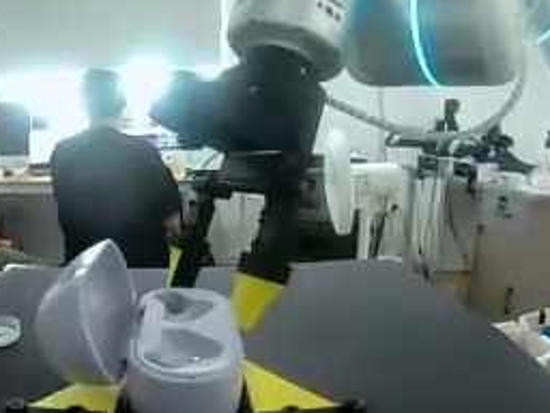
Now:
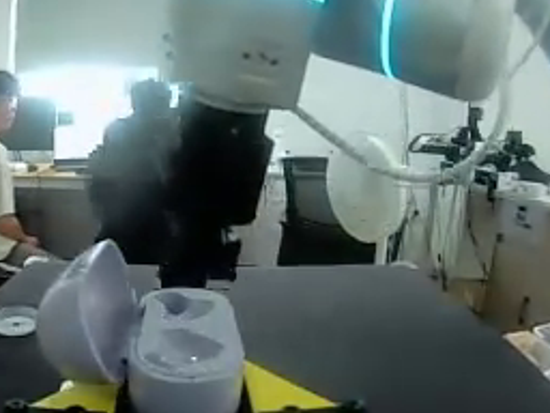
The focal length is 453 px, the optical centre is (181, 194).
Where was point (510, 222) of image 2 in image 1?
[491, 213]
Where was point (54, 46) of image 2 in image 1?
[27, 50]
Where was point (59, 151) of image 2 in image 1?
[34, 156]
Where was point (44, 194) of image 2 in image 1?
[20, 199]
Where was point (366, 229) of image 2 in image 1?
[347, 224]
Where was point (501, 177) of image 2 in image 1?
[480, 168]
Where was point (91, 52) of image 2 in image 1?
[64, 55]
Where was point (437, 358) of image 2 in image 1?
[431, 352]
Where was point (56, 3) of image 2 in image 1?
[29, 6]
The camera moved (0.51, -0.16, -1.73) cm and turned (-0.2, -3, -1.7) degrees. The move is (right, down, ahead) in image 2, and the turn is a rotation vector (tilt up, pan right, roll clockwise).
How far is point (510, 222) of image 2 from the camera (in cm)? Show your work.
Same point in image 1: (491, 213)
Lens distortion: too large to triangulate
Depth by eye ~ 161.5 cm
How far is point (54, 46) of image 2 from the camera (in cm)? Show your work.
Same point in image 1: (27, 50)
Lens distortion: too large to triangulate
Depth by eye ~ 278.6 cm
